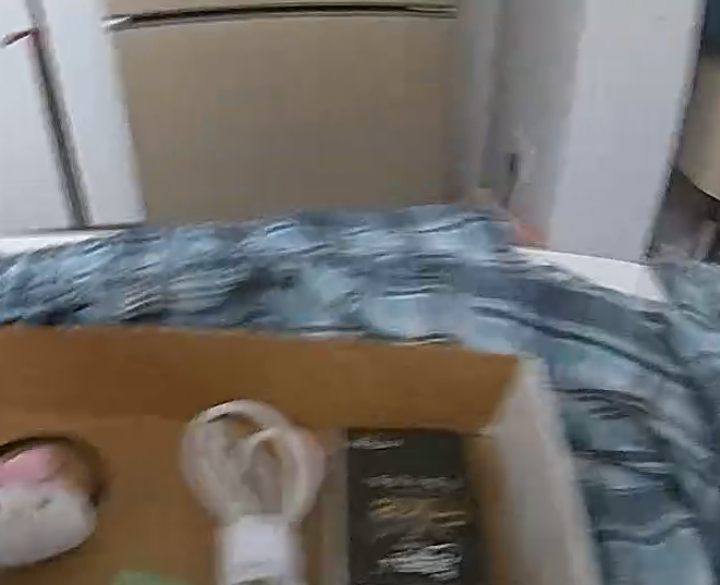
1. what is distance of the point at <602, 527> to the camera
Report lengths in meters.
0.222 m or so.
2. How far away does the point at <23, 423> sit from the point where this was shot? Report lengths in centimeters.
Maybe 23.5 cm.
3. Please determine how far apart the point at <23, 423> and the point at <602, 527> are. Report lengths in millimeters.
Roughly 226 mm.
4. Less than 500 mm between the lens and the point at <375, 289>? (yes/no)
yes
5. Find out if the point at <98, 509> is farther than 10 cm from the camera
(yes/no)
yes
